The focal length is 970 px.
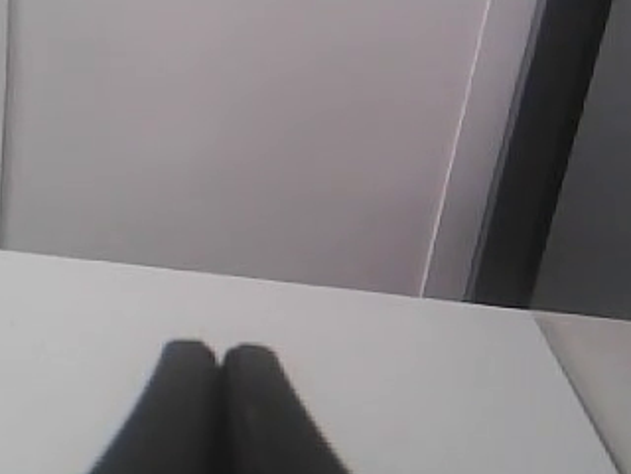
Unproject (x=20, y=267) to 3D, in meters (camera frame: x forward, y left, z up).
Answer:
(0.719, 0.222, -0.024)

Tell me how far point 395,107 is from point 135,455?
1.10 meters

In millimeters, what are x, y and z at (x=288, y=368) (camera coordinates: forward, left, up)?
(660, 18, -87)

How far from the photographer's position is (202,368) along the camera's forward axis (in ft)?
0.36

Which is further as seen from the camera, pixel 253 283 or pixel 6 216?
pixel 6 216

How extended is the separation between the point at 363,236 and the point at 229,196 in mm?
178

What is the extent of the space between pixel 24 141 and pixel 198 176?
216mm

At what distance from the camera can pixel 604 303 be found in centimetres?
120.7

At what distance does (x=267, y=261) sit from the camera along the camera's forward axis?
1.25 m

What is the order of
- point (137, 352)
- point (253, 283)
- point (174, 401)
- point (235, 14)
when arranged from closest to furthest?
point (174, 401), point (137, 352), point (253, 283), point (235, 14)

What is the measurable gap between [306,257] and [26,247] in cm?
35.8

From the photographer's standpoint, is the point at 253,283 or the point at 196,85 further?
the point at 196,85

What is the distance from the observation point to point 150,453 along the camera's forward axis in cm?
8.9

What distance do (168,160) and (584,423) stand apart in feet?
2.14

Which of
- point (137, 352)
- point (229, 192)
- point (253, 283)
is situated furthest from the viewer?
point (229, 192)

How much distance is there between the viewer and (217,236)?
122.6 cm

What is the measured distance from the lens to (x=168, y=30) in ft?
3.60

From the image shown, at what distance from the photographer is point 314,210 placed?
121.9cm

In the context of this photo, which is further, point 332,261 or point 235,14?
point 332,261

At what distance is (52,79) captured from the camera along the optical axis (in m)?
1.11

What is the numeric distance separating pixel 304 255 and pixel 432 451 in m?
0.65

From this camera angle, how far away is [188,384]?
103mm

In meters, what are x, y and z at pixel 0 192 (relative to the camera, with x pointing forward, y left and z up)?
(1.172, 0.388, 0.054)
